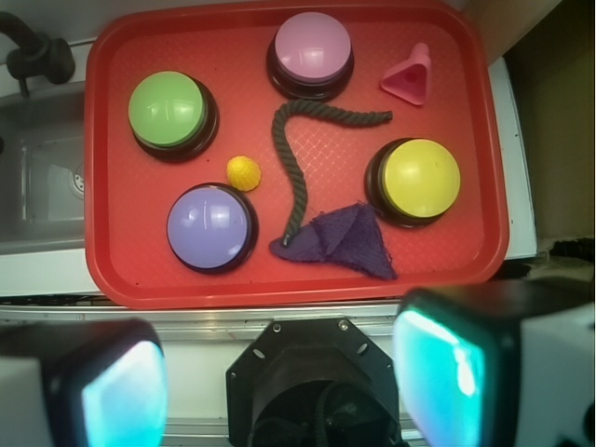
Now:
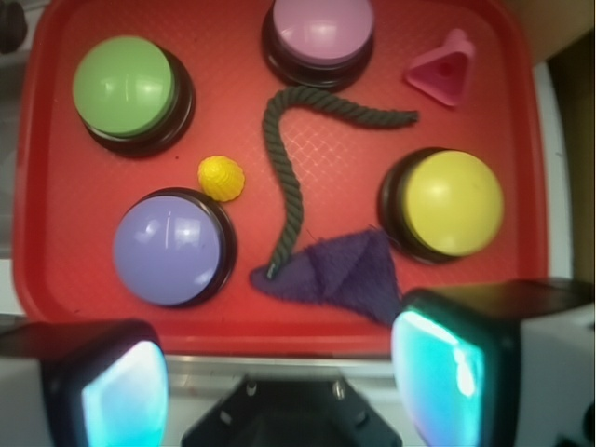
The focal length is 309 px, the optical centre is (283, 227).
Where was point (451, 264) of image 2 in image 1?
[426, 227]
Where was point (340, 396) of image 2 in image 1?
[345, 330]
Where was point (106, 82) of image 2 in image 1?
[151, 107]
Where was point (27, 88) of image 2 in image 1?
[86, 113]
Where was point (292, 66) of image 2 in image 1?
[292, 84]
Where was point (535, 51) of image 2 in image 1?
[490, 52]
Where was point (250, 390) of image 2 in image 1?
[276, 330]
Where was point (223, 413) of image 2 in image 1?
[255, 350]
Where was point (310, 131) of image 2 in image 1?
[309, 133]
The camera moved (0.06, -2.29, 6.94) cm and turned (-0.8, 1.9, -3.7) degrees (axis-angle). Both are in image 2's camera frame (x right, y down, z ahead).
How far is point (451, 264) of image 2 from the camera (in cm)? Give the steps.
Same point in image 1: (426, 227)
Lens distortion: small
Without the rotation = (426, 227) rotated by (0.8, -1.9, 3.7) degrees = (414, 231)
Disparity in x = 414 − 451 = -37 px
Pixels from centre = 414 − 283 = 131 px
Depth = (focal length × move right − pixels from centre × move ahead) / disparity = (309 × 0.06 − 131 × 6.94) / (-37) = (18.54 − 909.14) / (-37) = -890.6 / (-37) = 24.1 cm
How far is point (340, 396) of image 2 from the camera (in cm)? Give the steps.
Same point in image 1: (345, 330)
Lens distortion: small
Without the rotation = (345, 330) rotated by (0.8, -1.9, 3.7) degrees = (328, 328)
Disparity in y = 328 − 396 = -68 px
Pixels from centre = 328 − 227 = 101 px
Depth = (focal length × move down − pixels from centre × move ahead) / disparity = (309 × (-2.29) − 101 × 6.94) / (-68) = (-707.61 − 700.94) / (-68) = -1408.55 / (-68) = 20.7 cm
